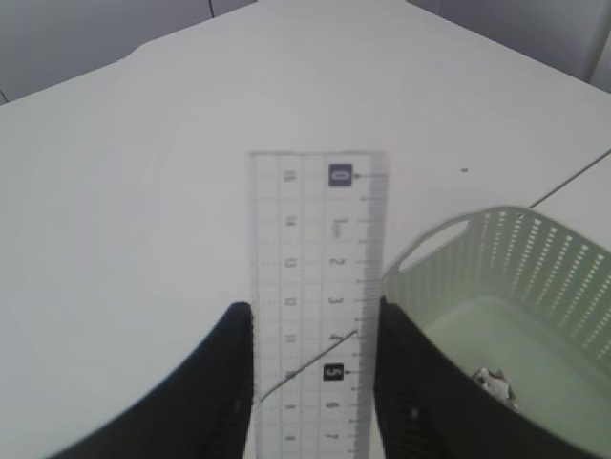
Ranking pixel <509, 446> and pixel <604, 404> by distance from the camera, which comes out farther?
pixel <604, 404>
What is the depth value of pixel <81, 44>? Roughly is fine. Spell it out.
eighty-one centimetres
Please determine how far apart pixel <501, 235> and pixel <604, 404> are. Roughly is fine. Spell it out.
thirteen centimetres
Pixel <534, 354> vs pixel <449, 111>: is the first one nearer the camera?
yes
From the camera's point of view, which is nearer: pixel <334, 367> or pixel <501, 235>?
pixel <334, 367>
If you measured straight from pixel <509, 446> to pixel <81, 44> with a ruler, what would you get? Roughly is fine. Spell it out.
ninety-one centimetres
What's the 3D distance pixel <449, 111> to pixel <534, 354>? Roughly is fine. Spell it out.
thirty-one centimetres
